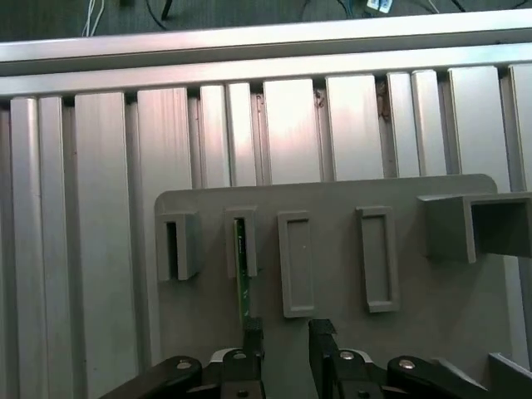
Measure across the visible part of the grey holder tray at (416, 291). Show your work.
Physical span ≈ 20.4 cm
Edges: (160, 298), (504, 279)
Apparent span = √((504 − 160)² + (298 − 279)²) = 345 px
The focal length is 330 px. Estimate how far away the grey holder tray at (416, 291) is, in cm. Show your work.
Depth = focal length × physical span / apparent span = 330 × 20.4 / 345 = 19.5 cm
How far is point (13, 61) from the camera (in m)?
0.20
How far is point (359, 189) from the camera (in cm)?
19.3
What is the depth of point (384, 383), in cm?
11.0
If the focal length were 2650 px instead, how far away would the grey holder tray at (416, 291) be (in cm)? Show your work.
Depth = focal length × physical span / apparent span = 2650 × 20.4 / 345 = 156.7 cm
